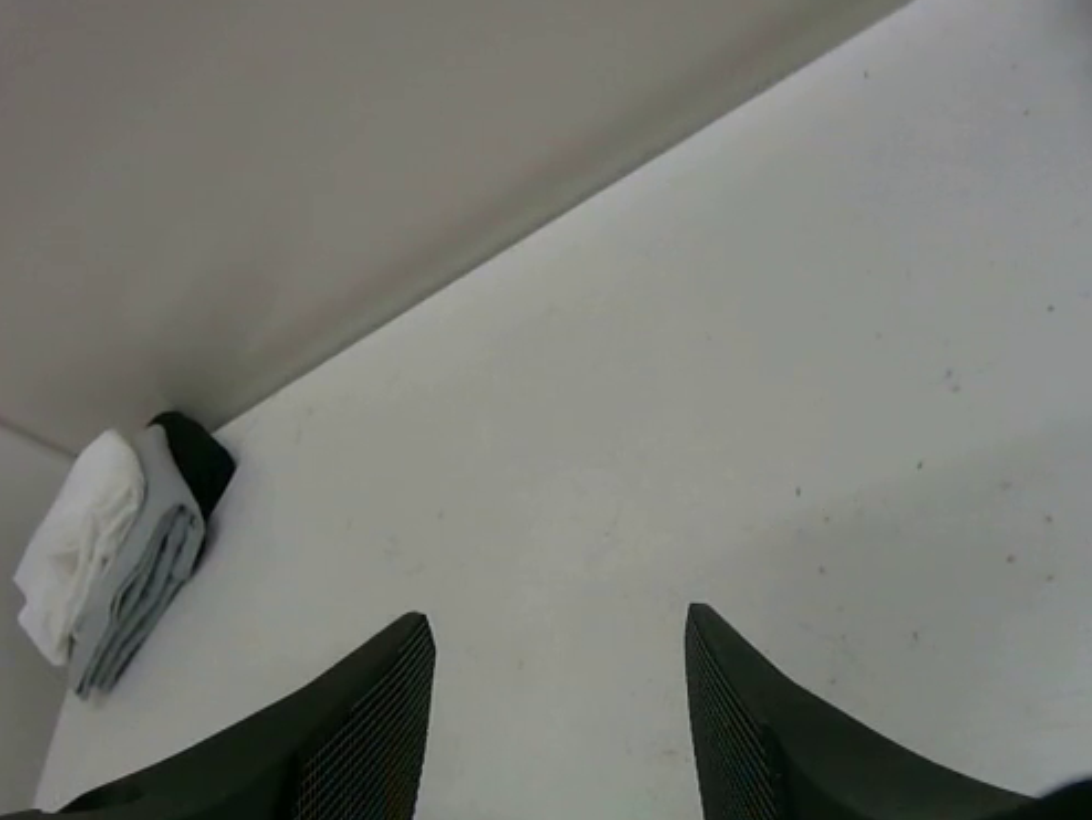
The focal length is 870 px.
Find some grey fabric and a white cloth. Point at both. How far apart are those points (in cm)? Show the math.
Grey fabric: pixel (151, 569), depth ≈ 68.0 cm
White cloth: pixel (78, 540), depth ≈ 70.7 cm
Offset in the image plane ≈ 7.7 cm
Depth offset = 70.7 - 68.0 = 2.7 cm
Distance = sqrt(offset in the image plane^2 + depth offset^2) = sqrt(7.7^2 + 2.7^2) = 8.2 cm
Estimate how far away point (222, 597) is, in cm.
65.4
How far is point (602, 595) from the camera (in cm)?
42.5
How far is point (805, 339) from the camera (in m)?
0.414
